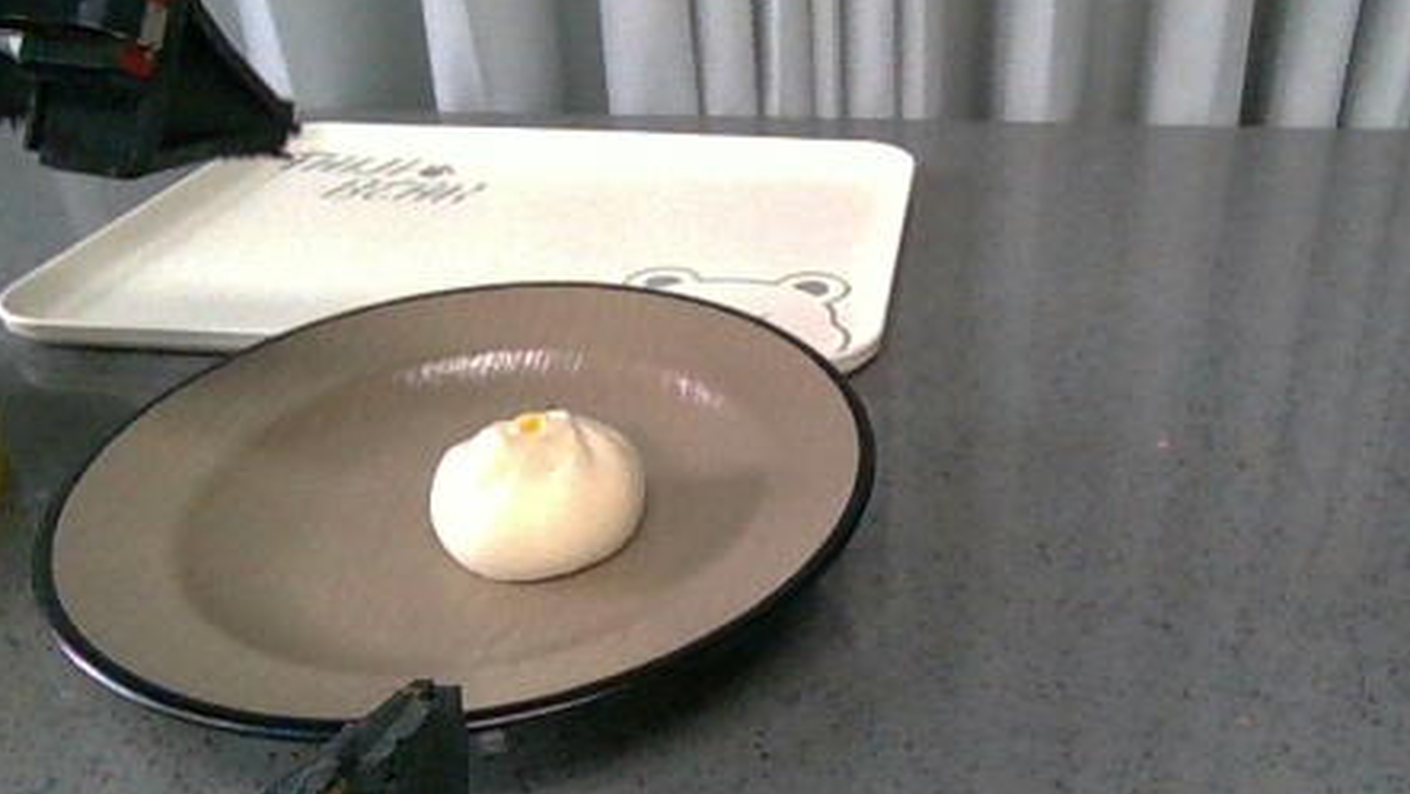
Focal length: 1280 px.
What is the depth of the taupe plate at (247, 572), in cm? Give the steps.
Actual size ≈ 21.3 cm
Edge pixels: (39, 594), (868, 429)
Size in the image = sqrt((868 - 39)^2 + (594 - 429)^2) = 845 px
Distance = focal length * actual size / size in the image = 1280 * 21.3 / 845 = 32.3 cm
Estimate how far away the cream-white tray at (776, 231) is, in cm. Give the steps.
Actual size ≈ 37.2 cm
Edge pixels: (99, 231), (896, 253)
Size in the image = sqrt((896 - 99)^2 + (253 - 231)^2) = 797 px
Distance = focal length * actual size / size in the image = 1280 * 37.2 / 797 = 59.7 cm
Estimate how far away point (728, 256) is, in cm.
58.9
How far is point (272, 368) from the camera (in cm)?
40.1
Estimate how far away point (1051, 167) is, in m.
0.707
